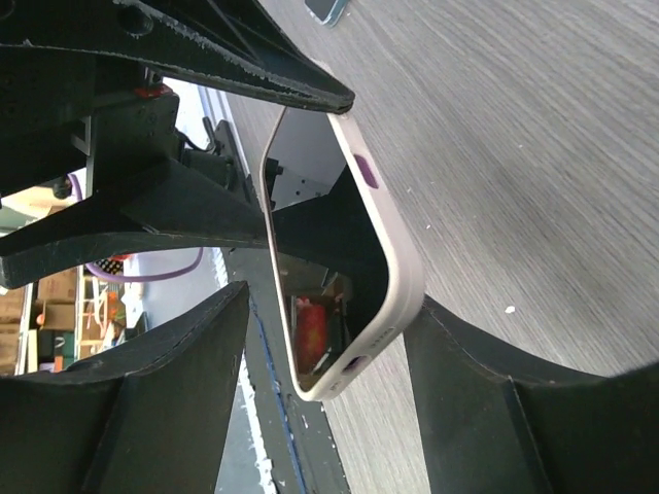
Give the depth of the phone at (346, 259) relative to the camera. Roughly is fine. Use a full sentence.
The distance from the camera to the phone at (346, 259) is 0.13 m.
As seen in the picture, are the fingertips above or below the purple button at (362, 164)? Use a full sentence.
In the picture, the fingertips are below the purple button at (362, 164).
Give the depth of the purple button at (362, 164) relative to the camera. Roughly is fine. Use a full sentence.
The distance from the camera to the purple button at (362, 164) is 0.13 m.
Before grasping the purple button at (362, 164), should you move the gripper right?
Yes
